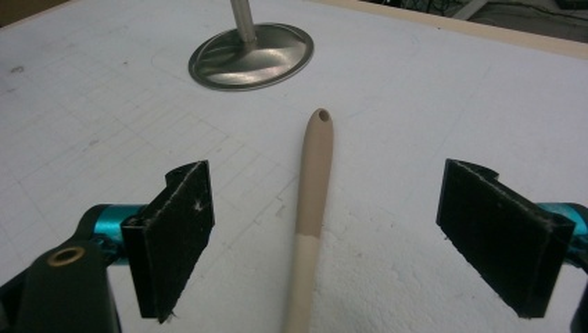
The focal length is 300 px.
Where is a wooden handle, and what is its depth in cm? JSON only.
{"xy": [316, 149], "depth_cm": 22.6}
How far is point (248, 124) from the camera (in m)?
0.273
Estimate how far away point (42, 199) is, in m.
0.242
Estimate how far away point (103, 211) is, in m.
0.075
